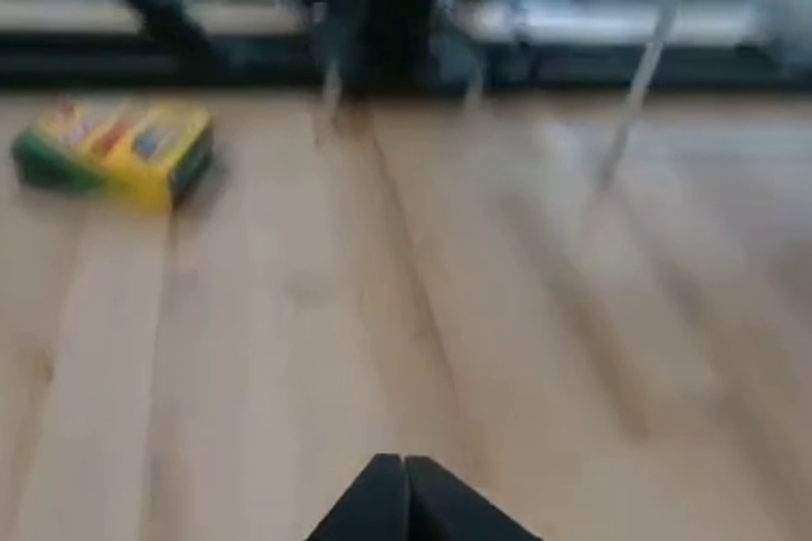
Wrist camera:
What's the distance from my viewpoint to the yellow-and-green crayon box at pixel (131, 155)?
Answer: I'd say 39.5 centimeters.
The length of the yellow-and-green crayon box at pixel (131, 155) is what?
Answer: I make the yellow-and-green crayon box at pixel (131, 155) about 11.2 centimeters.
